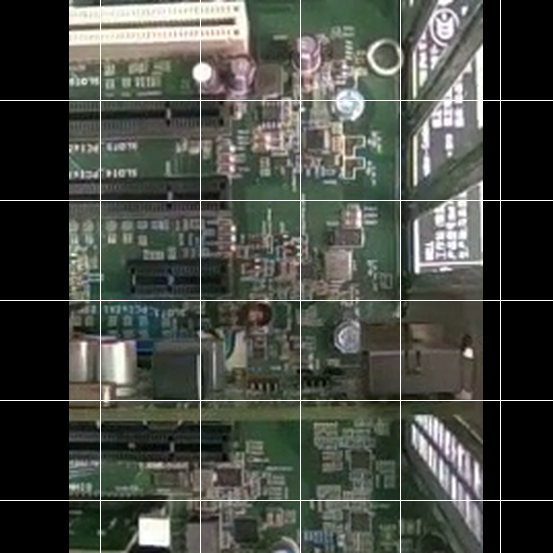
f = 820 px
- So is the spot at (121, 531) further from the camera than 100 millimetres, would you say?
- yep
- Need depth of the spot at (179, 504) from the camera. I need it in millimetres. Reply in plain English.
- 206 millimetres from the camera.
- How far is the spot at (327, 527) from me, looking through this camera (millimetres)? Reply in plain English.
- The depth is 205 millimetres.
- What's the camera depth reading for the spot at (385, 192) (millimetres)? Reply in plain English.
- Looks like 206 millimetres.
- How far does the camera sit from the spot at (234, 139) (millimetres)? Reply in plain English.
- It's roughly 206 millimetres from the lens.
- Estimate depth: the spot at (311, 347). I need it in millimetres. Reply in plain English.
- 206 millimetres or so.
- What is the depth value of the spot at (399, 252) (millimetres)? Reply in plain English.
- About 205 millimetres from the camera.
